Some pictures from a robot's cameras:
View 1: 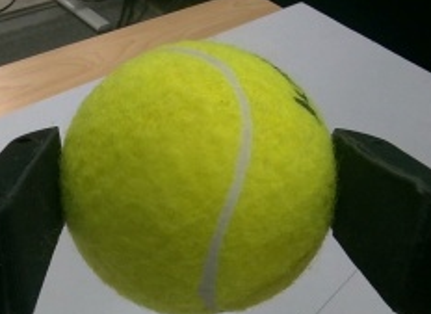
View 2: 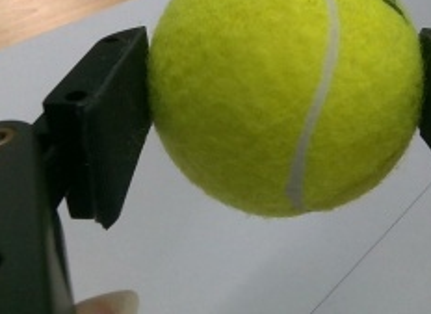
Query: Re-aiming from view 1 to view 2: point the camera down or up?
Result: down
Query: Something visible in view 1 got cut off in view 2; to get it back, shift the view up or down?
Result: up
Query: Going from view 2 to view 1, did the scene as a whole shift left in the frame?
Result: yes
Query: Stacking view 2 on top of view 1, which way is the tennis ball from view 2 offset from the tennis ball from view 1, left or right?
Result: right
